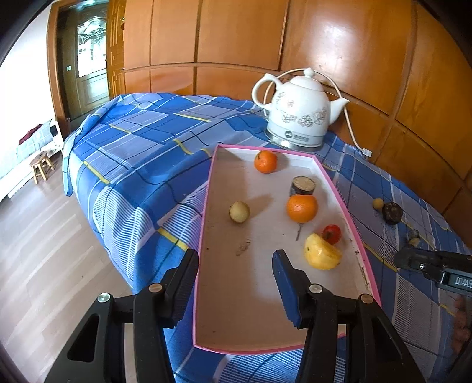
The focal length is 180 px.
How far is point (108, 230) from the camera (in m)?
0.22
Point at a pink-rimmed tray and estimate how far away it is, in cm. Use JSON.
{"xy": [239, 315], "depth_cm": 14.5}
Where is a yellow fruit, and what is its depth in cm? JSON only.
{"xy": [321, 255], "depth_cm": 16.9}
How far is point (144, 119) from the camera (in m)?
0.47
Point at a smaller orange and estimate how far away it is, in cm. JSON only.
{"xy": [266, 160], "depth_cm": 27.9}
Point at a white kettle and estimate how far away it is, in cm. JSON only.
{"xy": [302, 112], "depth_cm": 32.5}
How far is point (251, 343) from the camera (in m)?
0.13
